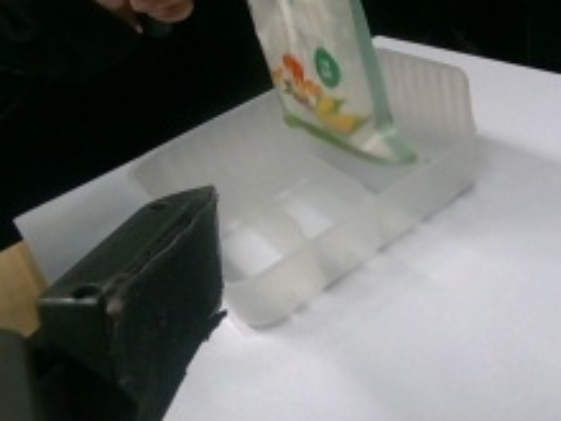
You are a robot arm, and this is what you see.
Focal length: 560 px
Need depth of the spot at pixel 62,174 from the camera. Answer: The camera is 1403 mm from the spot at pixel 62,174.
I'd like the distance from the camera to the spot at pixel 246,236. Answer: 477 mm.
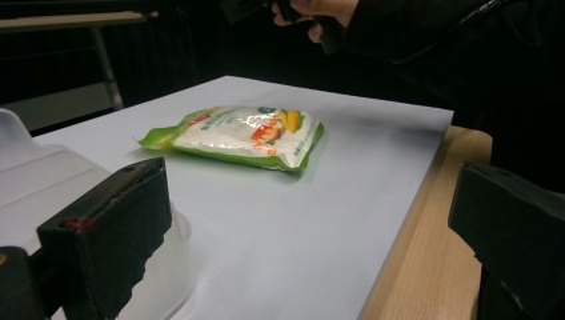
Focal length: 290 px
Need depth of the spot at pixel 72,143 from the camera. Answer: The camera is 403 mm from the spot at pixel 72,143.
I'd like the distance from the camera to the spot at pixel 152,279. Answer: 155 mm.
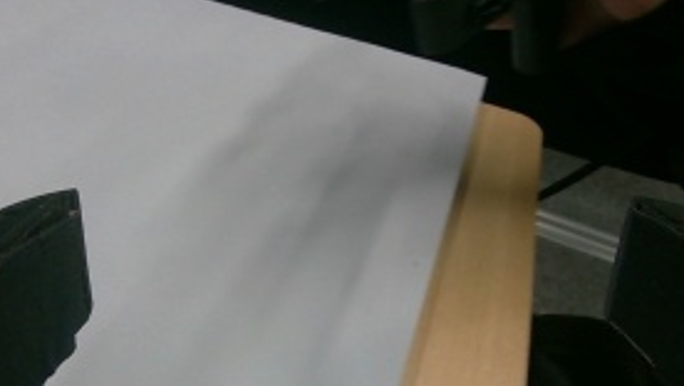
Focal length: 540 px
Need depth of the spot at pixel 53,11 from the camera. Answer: The camera is 463 mm from the spot at pixel 53,11.
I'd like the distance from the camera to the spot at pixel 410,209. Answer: 348 mm.
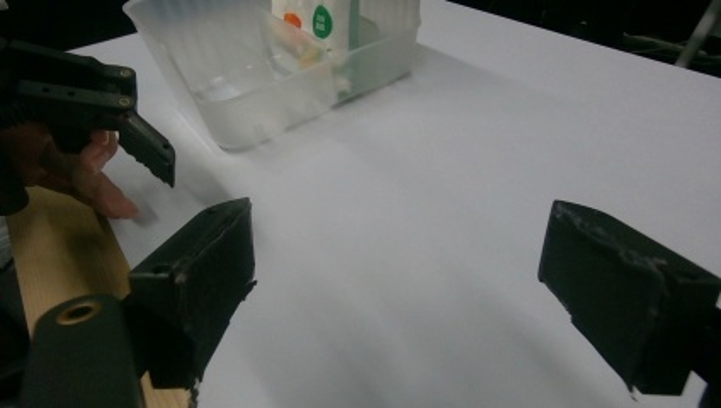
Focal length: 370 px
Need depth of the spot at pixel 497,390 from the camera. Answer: The camera is 172 mm from the spot at pixel 497,390.
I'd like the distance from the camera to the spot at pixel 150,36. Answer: 275 mm.
